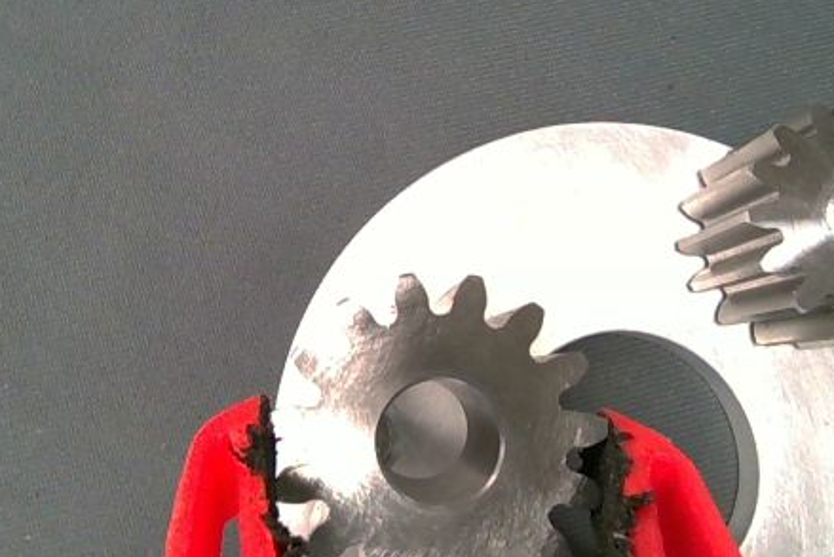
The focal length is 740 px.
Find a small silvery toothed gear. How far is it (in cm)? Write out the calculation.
Pixel: (825, 240)
Edges: (815, 107), (815, 345)
Apparent size = 345 − 107 = 238 px
True size ≈ 4.1 cm
Distance from the camera = focal length × true size / apparent size = 740 × 4.1 / 238 = 12.7 cm
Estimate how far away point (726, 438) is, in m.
0.147
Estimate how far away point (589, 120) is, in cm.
15.9
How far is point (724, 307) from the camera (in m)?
0.141
